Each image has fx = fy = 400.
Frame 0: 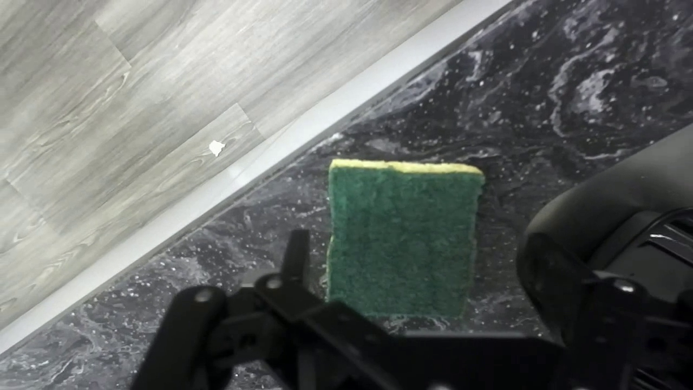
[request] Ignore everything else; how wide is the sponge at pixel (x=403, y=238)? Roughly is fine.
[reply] 3 in.
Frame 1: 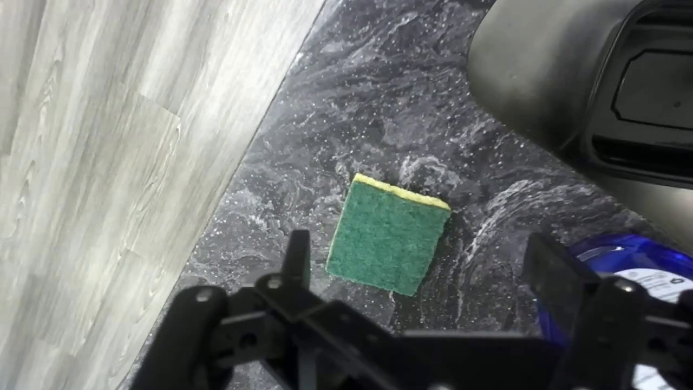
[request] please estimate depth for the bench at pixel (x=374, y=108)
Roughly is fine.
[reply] 10 in.
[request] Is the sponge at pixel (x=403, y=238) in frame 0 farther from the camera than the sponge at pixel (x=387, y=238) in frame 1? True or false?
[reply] False.
